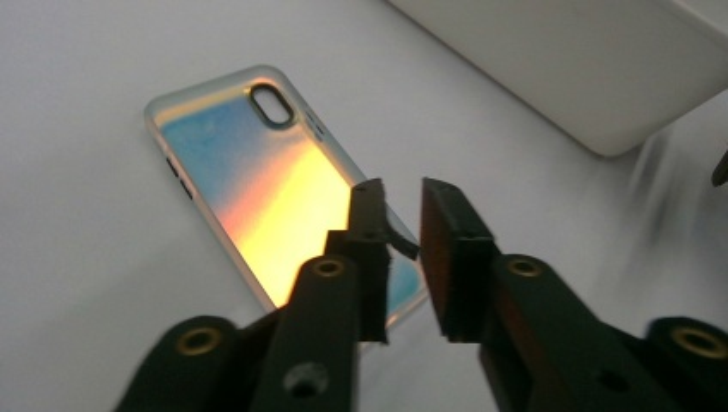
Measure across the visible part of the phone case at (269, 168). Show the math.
Physical size ≈ 7.8 cm
Edges: (202, 213), (327, 130)
Size in pixels = √((327 - 202)² + (213 - 130)²) = 150 px
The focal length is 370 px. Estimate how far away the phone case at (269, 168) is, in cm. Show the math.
Distance = focal length · physical size / size in pixels = 370 · 7.8 / 150 = 19.2 cm
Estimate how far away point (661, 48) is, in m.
0.193
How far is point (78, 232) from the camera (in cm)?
14.7
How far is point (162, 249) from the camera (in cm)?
15.2
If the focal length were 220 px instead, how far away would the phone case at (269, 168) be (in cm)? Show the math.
Distance = focal length · physical size / size in pixels = 220 · 7.8 / 150 = 11.4 cm
